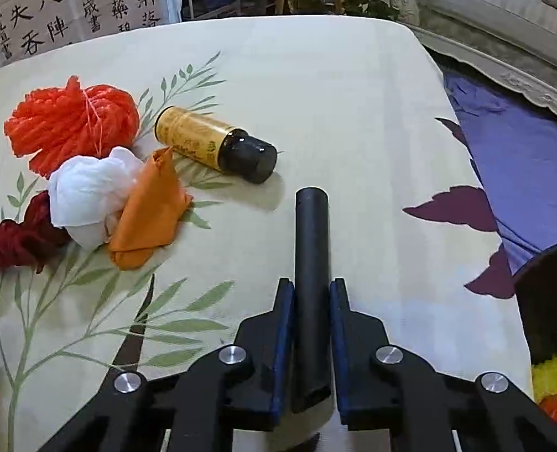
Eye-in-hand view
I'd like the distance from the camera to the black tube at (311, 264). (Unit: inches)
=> 5.0in.
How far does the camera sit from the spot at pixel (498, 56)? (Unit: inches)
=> 44.0in.
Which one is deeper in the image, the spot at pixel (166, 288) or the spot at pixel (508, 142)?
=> The spot at pixel (508, 142).
